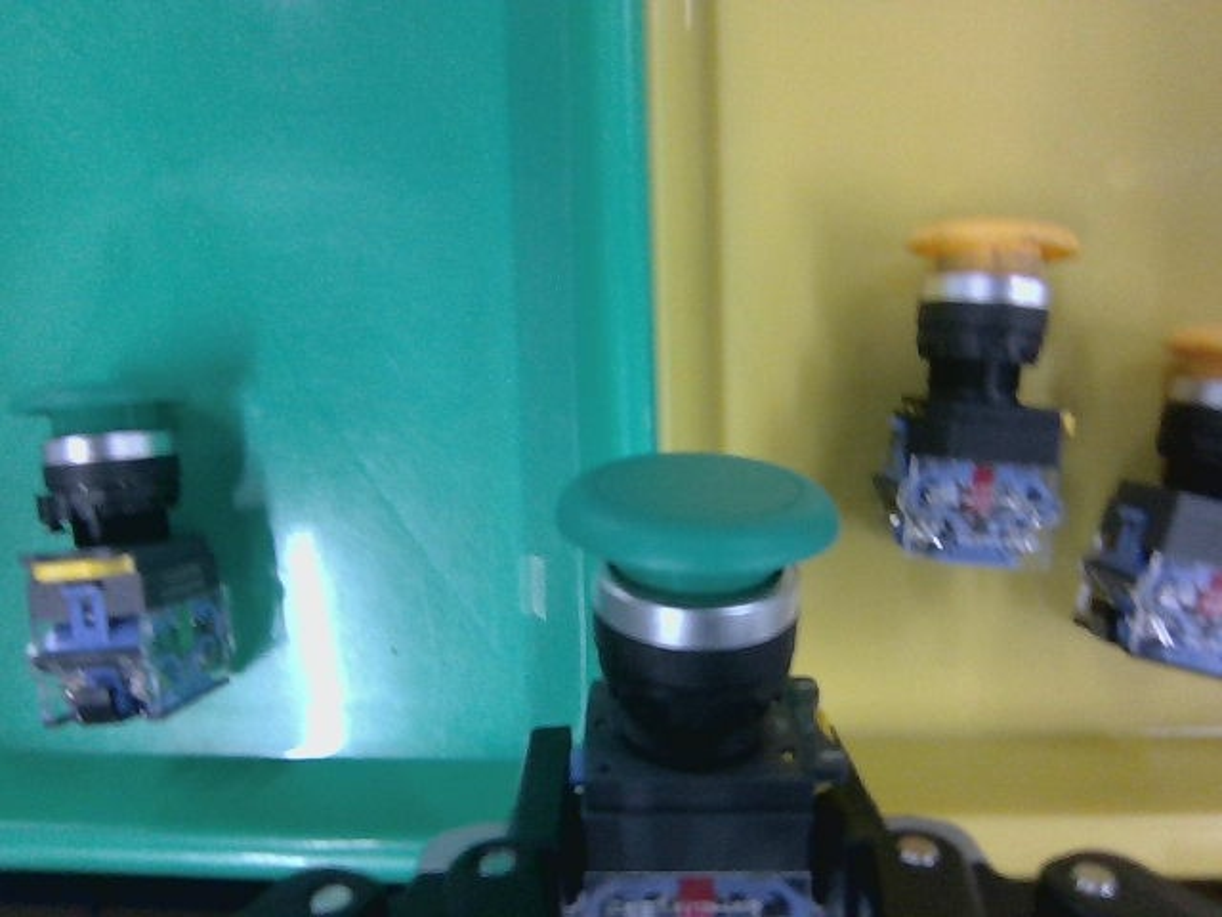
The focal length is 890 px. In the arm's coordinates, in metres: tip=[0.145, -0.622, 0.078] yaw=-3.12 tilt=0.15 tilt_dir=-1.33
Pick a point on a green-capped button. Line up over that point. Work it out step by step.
Green-capped button: pixel (694, 524)
Where the gripper would land: (680, 778)
Error right in the picture ≈ 0.001 m
Error up in the picture ≈ 0.047 m
Picture right, in the arm's axes = (cos(yaw), sin(yaw)) = (cos(-3.12), sin(-3.12)) = (-1.000, -0.022)
Picture up, in the arm's axes = (-sin(yaw), cos(yaw)) = (0.022, -1.000)
Move = error right * picture right + error up * picture up = 0.001 * (-1.000, -0.022) + 0.047 * (0.022, -1.000) = (0.000, -0.047) m
Target = tip + move = (0.145, -0.622) + (0.000, -0.047) = (0.145, -0.669) m
Distance to move = sqrt(0.000^2 + (-0.047)^2) = 0.047 m
Lined up before the move (within 0.02 m)? 0.047 >= 0.02, so no
